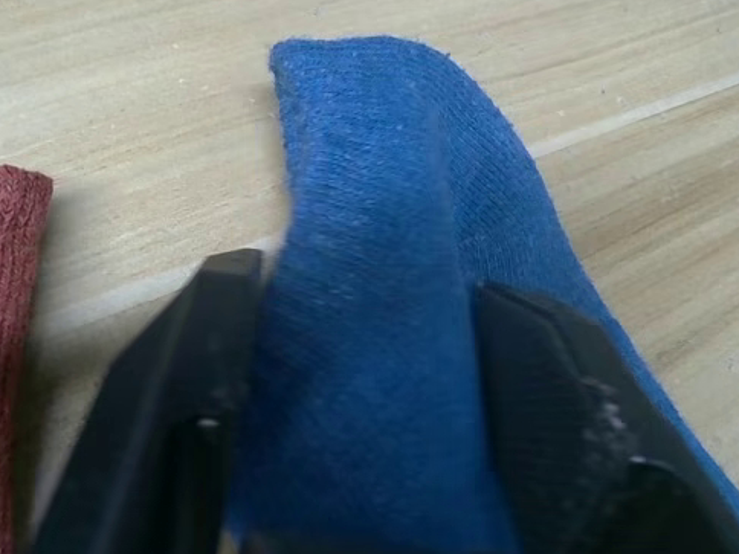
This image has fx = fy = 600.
Need to know the nearer one: the spot at pixel (454, 405) or the spot at pixel (687, 315).

The spot at pixel (454, 405) is closest.

The blue sock seen at (373, 191) is how far from the camera?

Approximately 9.9 cm.

the spot at pixel (122, 5) vs the spot at pixel (506, 515), which is further away

I'd go with the spot at pixel (122, 5).

what is distance of the spot at pixel (122, 315) to the camera

11.5 cm.

Find the depth of the spot at pixel (397, 505).

I'd estimate 8.1 cm.

the depth at the spot at pixel (600, 344)?

About 7.9 cm from the camera.

